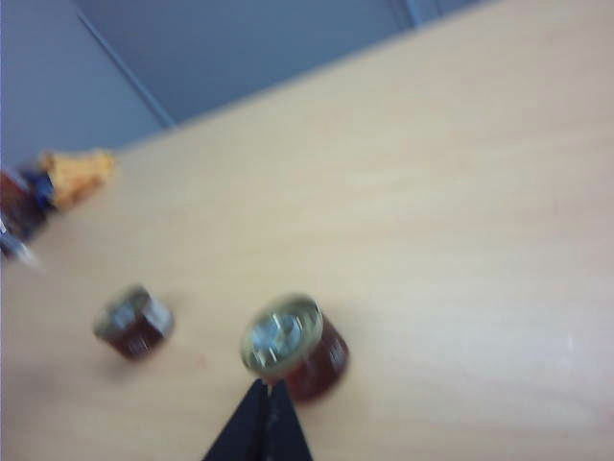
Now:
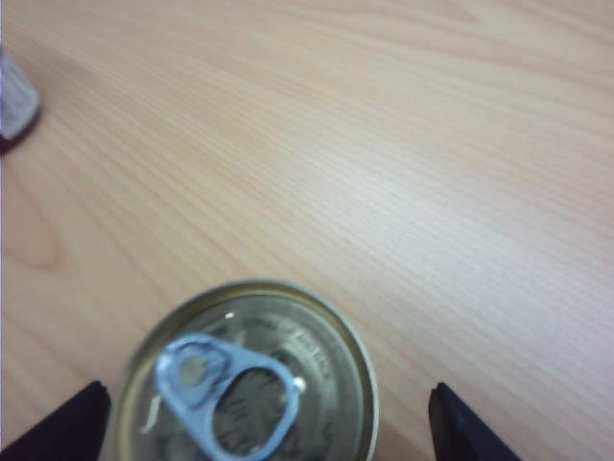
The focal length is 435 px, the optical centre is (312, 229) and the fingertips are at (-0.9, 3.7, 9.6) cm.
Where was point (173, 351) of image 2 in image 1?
[255, 328]
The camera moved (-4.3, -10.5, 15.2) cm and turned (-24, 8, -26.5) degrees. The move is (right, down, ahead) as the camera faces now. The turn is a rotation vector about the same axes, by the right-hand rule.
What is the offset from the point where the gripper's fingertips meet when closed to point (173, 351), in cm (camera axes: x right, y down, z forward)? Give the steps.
In image 1: (255, 328)
Lens distortion: small
Corrected for the turn = (255, 328) rotated by (24, -8, 26.5) degrees = (195, 97)
Parallax in y = 97 - 351 = -254 px
Pixels from centre = 97 - 229 = -132 px
Depth = (focal length * move down - pixels from centre * move ahead) / parallax = (435 * (-10.5) - (-132) * 15.2) / (-254) = (-4567.5 - (-2006.4)) / (-254) = -2561.1 / (-254) = 10.1 cm
Right of the camera = (x - centre x) * depth / focal length = (173 - 312) * 10.1 / 435 = -3.2 cm
Down from the camera = (y - centre y) * depth / focal length = (351 - 229) * 10.1 / 435 = 2.8 cm
Offset = (right, down, depth) - fingertips = (-3.2, 2.8, 10.1) - (-0.9, 3.7, 9.6) = (-2.3, -0.9, 0.5) cm
Is that point where the fingertips would close? maybe
